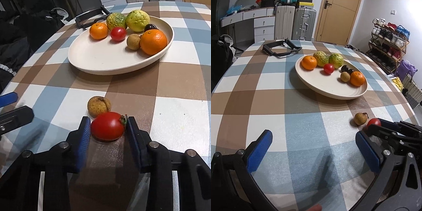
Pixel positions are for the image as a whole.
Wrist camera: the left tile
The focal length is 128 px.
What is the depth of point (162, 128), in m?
0.12
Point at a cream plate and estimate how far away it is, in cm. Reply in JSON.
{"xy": [102, 58], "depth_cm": 21.7}
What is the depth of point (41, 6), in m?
1.58
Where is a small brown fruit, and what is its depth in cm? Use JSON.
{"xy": [99, 105], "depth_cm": 13.2}
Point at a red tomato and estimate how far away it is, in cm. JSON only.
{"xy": [107, 126], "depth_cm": 11.3}
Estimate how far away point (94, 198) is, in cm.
8.8
